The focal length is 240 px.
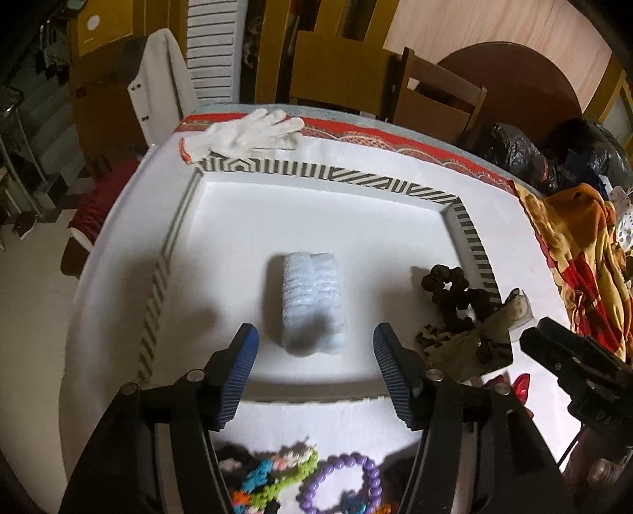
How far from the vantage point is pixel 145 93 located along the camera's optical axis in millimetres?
469

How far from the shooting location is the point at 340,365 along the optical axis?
0.610 feet

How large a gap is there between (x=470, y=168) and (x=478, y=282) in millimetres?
340

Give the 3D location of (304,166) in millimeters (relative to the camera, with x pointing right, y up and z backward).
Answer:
(-14, 108, -250)

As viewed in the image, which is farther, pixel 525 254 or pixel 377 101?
pixel 377 101

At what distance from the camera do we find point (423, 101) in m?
0.64

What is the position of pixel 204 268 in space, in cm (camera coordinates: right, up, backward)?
(-10.2, -0.3, -20.4)

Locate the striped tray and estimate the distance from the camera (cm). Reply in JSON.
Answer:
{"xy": [328, 174], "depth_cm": 25.9}

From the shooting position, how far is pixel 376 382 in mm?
184

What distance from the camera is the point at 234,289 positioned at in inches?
7.89

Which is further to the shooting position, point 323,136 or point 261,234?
point 323,136

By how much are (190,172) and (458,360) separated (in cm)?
36.2

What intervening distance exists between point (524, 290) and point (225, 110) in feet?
1.98

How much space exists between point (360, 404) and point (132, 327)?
0.21 meters

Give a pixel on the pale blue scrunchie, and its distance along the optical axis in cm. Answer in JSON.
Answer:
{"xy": [313, 303], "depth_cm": 16.6}

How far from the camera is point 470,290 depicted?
0.21 metres

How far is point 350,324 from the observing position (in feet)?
0.68

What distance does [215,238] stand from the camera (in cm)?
22.1

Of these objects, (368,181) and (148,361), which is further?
(368,181)
